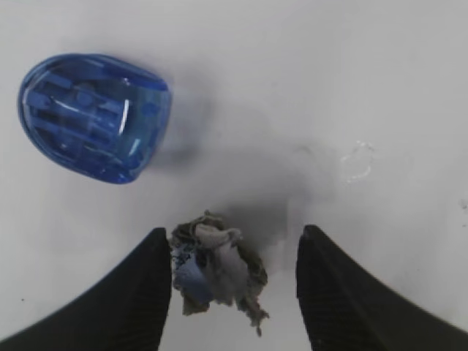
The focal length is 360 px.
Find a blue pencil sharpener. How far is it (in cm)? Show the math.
Location: (93, 117)
Edges: (69, 169), (112, 57)
Size in the image = √((112 − 69)² + (169 − 57)²) = 120 px
True size ≈ 3.7 cm
Depth = focal length × true size / size in the image = 360 × 3.7 / 120 = 11.1 cm
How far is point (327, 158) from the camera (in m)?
0.129
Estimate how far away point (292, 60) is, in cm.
12.0
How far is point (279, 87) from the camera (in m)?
0.123
